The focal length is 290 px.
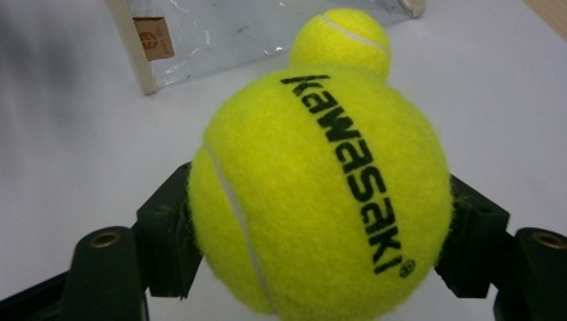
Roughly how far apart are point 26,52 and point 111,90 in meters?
0.08

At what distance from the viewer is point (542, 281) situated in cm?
5.4

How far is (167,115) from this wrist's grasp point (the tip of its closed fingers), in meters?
0.14

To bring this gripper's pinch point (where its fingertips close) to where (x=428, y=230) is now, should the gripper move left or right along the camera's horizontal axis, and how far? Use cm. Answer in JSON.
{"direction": "right", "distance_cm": 2.1}

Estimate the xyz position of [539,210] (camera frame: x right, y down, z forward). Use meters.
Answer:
(0.177, 0.035, 0.199)

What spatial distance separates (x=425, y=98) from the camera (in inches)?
9.06

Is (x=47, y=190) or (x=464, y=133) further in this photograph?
(x=464, y=133)

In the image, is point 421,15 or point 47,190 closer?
point 47,190

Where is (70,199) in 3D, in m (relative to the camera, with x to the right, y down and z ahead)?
(-0.135, 0.025, 0.182)

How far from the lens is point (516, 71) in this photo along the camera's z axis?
0.811 ft

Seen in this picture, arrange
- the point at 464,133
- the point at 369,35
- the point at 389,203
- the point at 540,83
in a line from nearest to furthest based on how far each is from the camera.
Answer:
1. the point at 389,203
2. the point at 369,35
3. the point at 464,133
4. the point at 540,83

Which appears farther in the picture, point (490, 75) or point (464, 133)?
point (490, 75)

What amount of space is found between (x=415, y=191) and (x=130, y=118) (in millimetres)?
206

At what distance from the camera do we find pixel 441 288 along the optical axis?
0.18m

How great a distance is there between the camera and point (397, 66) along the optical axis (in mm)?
241

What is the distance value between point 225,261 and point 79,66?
235mm

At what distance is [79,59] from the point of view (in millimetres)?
224

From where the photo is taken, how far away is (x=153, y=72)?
7.96 inches

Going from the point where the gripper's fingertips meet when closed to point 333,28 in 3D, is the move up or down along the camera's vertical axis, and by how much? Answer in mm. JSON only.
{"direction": "up", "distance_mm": 82}

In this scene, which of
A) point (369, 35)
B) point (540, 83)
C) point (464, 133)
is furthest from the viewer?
point (540, 83)

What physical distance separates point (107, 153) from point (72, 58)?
0.09 meters

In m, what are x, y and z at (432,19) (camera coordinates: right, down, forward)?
(0.138, -0.130, 0.266)

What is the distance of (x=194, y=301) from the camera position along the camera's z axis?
0.17 m

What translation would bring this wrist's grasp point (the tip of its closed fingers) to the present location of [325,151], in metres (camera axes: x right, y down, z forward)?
(-0.001, -0.008, -0.058)

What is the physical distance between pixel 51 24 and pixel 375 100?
288mm

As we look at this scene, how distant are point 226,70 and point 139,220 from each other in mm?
182

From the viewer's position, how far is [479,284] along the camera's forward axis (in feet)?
0.24
